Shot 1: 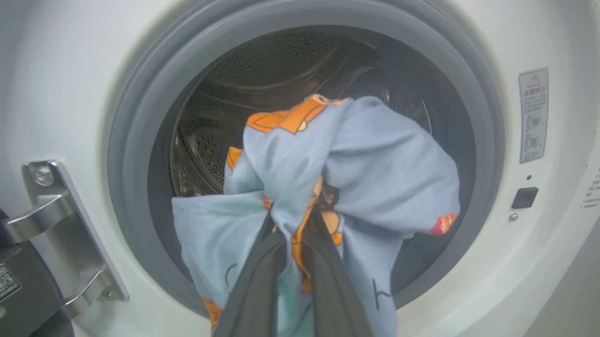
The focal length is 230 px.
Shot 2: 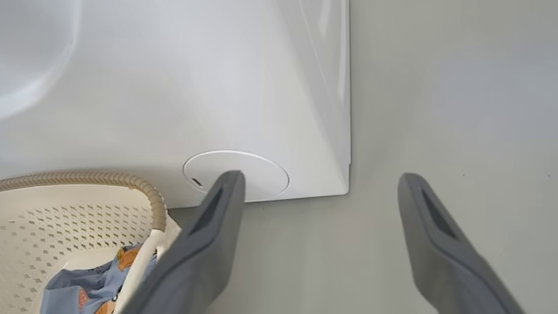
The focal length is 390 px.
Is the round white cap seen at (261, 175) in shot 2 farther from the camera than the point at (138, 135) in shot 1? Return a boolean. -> true
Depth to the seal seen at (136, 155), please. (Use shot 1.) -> roughly 6.1 inches
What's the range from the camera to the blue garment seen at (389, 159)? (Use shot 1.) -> roughly 3.7 inches
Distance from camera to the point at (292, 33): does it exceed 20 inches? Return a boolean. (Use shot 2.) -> false
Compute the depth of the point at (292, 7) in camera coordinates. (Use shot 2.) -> roughly 9.9 inches
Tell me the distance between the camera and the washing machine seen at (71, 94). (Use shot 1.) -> roughly 5.4 inches
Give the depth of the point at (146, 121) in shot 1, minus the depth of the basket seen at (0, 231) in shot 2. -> -13.0 inches
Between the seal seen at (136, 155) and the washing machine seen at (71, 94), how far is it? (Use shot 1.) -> roughly 2.1 inches
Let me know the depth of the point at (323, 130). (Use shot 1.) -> roughly 3.3 inches
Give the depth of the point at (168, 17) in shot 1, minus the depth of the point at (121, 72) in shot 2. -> -6.1 inches
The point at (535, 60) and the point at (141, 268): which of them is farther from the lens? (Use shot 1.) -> the point at (141, 268)
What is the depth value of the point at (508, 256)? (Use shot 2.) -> roughly 14.1 inches
